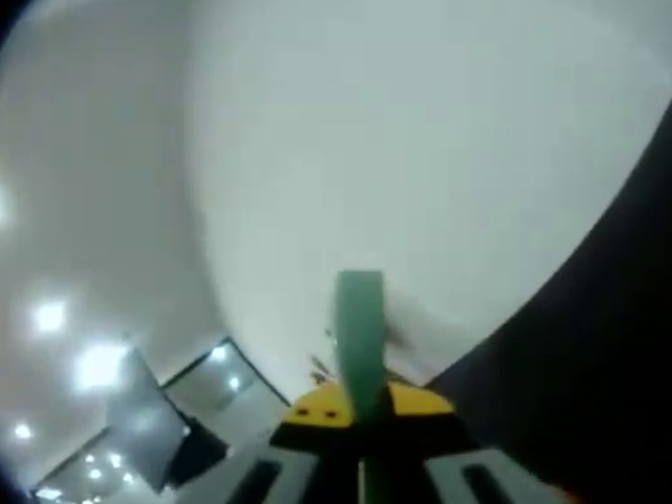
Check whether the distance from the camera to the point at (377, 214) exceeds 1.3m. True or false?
false
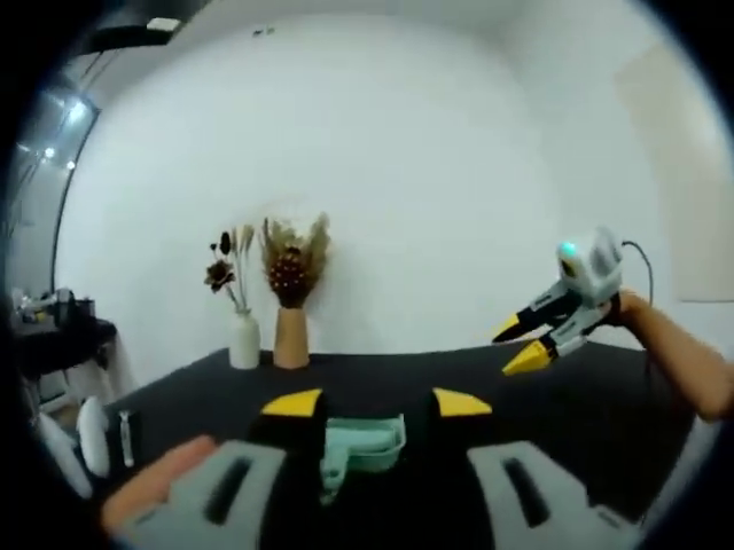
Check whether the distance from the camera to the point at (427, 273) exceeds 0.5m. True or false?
true
